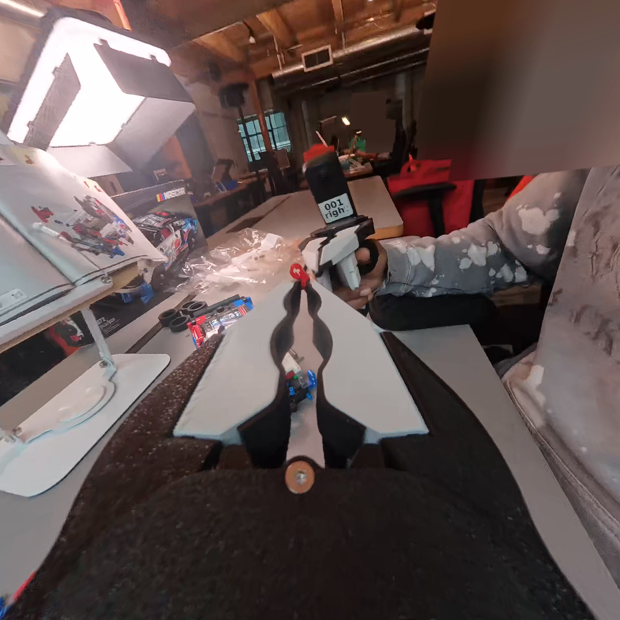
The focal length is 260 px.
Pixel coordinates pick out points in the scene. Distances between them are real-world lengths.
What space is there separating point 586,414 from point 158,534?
0.945 ft

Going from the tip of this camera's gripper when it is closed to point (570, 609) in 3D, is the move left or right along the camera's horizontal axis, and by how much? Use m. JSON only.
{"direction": "right", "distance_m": 0.040}

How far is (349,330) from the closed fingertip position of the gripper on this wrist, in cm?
6.1

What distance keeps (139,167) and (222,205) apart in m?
3.269

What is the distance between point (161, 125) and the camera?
23.39 inches

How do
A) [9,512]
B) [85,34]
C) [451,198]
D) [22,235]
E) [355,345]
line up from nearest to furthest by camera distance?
[355,345], [9,512], [22,235], [85,34], [451,198]

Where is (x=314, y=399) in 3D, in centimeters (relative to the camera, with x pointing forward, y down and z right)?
(32.0, 11.1, 0.5)

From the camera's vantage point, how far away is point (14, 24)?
294.2cm

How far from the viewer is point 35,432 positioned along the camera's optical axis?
363 millimetres

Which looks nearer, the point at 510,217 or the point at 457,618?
the point at 457,618

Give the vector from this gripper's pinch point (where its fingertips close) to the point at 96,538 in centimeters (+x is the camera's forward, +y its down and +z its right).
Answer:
(-10.6, 5.5, -3.8)

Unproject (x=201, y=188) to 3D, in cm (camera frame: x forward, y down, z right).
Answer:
(309.5, -145.0, -128.9)

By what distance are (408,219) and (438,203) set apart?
0.440ft

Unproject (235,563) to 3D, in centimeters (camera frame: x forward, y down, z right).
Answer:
(4.1, 4.0, -1.2)

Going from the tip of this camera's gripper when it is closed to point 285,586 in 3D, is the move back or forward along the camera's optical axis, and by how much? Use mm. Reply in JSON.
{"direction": "back", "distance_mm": 114}

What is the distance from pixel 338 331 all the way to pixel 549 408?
24.7 cm

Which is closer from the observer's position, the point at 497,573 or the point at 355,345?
the point at 497,573

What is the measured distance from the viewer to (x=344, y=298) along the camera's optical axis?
323 mm

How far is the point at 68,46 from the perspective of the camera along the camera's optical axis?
14.40 inches

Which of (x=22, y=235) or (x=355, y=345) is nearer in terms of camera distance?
(x=355, y=345)

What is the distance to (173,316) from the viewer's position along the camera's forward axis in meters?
0.559

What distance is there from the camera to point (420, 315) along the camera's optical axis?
15.18 inches

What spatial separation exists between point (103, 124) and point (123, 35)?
0.680ft

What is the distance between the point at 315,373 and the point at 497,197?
387.8 centimetres

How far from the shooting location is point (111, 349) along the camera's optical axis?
53.2cm

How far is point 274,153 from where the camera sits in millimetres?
4730

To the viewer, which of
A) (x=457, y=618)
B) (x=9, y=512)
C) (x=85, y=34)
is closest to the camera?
(x=457, y=618)
